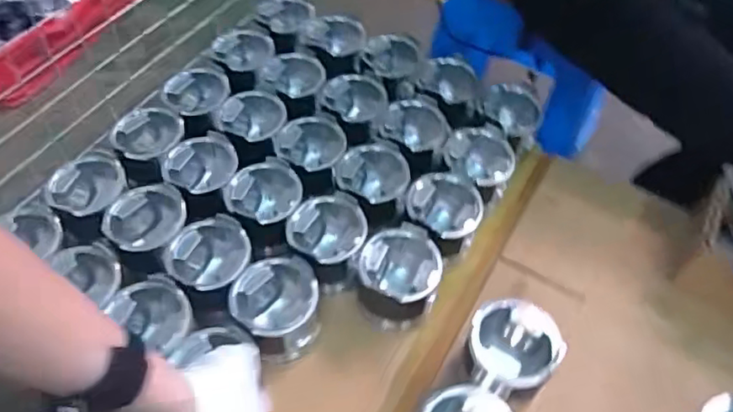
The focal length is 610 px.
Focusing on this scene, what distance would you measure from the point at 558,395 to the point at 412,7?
1274mm

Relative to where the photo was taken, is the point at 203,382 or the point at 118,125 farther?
the point at 118,125

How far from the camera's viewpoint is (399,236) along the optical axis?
0.746 m

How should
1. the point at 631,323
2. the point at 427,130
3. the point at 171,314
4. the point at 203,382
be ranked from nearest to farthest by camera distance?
the point at 203,382 < the point at 171,314 < the point at 631,323 < the point at 427,130

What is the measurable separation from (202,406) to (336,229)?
0.345 m

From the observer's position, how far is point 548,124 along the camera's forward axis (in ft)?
3.539

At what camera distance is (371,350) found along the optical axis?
0.785 metres

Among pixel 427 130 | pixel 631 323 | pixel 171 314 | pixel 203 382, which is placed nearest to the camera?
pixel 203 382

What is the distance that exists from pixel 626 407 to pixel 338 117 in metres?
0.528

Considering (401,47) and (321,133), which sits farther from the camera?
(401,47)

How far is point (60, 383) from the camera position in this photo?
41.1 centimetres

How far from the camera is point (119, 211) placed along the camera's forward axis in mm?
775

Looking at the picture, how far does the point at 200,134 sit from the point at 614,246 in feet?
1.997

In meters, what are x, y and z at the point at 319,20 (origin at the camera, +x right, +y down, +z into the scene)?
(-0.078, -0.305, 1.002)

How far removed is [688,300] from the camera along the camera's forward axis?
83.6 centimetres

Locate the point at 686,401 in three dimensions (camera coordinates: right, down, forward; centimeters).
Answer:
(38.5, 23.5, 73.4)

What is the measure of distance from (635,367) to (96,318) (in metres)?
0.633

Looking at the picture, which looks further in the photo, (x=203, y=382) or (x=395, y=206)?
(x=395, y=206)

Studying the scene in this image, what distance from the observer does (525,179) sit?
3.045ft

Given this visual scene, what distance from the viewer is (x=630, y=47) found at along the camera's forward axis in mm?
890

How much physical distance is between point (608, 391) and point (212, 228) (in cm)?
52.3

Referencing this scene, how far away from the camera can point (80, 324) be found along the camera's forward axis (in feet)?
1.334

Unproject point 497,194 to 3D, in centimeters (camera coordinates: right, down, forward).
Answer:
(18.6, -1.6, 86.8)
